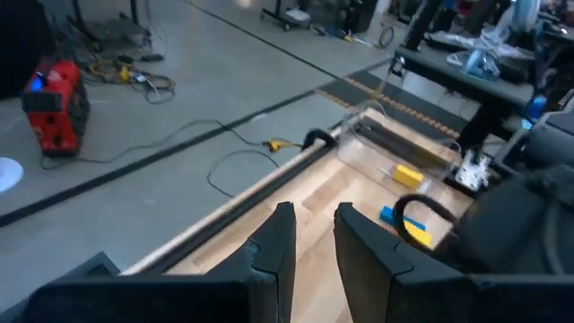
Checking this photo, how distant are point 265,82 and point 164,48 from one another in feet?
3.905

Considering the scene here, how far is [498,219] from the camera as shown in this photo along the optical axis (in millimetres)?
186

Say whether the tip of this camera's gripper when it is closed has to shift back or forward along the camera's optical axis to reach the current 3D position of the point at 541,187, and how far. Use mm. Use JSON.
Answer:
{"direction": "forward", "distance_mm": 70}

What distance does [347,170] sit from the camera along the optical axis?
0.692 metres

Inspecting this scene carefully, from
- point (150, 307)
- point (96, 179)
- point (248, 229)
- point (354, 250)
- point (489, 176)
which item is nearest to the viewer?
point (150, 307)

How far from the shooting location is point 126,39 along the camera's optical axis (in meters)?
2.827

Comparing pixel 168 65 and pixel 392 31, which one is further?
pixel 392 31

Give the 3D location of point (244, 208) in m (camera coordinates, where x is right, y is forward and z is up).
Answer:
(-0.083, 0.533, -0.081)

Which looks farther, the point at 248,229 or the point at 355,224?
the point at 248,229

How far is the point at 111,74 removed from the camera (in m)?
2.424

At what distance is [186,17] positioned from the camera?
12.828 feet

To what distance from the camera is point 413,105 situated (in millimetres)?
3142

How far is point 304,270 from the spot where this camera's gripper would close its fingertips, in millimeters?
396

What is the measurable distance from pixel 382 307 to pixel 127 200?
171.8 cm

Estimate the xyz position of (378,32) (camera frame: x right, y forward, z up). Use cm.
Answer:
(155.3, 501.7, 228.3)

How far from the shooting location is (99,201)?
149.3 centimetres

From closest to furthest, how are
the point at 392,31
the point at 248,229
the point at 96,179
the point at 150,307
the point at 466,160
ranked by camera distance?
the point at 150,307 → the point at 248,229 → the point at 466,160 → the point at 96,179 → the point at 392,31

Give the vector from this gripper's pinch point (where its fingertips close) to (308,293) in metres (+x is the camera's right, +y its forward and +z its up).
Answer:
(0.018, 0.336, -0.180)

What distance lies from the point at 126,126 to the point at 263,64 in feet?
5.734

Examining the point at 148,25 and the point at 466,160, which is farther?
the point at 148,25

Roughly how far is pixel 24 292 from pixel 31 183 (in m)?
0.626

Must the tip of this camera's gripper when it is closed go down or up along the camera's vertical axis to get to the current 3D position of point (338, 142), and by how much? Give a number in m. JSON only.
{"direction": "up", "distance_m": 0.075}

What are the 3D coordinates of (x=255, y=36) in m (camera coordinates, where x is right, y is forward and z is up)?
(-0.463, 3.901, 1.723)

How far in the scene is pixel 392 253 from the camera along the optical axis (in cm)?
6.7

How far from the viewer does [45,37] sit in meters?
2.034

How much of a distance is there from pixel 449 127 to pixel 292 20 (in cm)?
289.3

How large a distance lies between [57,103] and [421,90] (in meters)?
3.499
